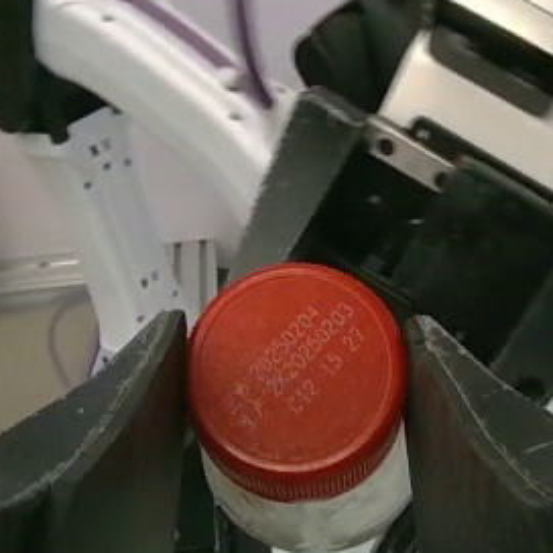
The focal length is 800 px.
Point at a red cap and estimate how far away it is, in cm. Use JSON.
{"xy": [297, 369], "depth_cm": 13.3}
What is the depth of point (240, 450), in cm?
12.8
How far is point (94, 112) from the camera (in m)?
0.501
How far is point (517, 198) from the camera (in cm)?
22.1
